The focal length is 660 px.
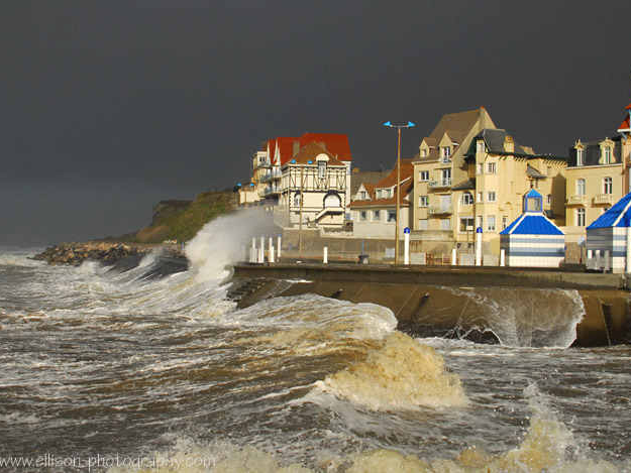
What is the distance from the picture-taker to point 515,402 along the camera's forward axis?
37.8ft

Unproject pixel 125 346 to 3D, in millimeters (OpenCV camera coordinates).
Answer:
(-5014, 2909, 17630)

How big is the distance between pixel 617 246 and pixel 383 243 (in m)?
30.6

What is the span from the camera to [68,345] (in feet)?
58.4

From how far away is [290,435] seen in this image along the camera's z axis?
905 cm

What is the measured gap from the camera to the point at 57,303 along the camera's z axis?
31.8 meters

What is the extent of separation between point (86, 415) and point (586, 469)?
289 inches

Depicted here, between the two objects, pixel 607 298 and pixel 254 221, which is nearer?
pixel 607 298

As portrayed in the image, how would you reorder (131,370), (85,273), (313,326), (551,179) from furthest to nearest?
(85,273)
(551,179)
(313,326)
(131,370)

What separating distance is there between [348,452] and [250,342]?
29.3 ft

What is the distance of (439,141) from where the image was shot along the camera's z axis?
5550 centimetres

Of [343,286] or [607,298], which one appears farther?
[343,286]

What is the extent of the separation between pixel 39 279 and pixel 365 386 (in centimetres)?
4565

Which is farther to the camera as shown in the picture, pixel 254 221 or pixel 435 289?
pixel 254 221

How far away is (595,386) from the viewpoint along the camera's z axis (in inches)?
511

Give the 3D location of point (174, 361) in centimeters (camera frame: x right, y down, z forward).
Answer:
(-318, 282, 1500)

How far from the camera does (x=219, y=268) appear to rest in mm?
39397

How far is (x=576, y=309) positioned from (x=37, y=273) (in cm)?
5323

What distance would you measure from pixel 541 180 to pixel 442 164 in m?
7.72

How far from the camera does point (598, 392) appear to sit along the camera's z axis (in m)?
12.5

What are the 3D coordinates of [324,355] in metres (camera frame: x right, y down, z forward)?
(0.20, 2.61, 14.51)

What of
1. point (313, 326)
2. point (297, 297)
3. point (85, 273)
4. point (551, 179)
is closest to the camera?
point (313, 326)

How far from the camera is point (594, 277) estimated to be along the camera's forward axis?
66.8 ft
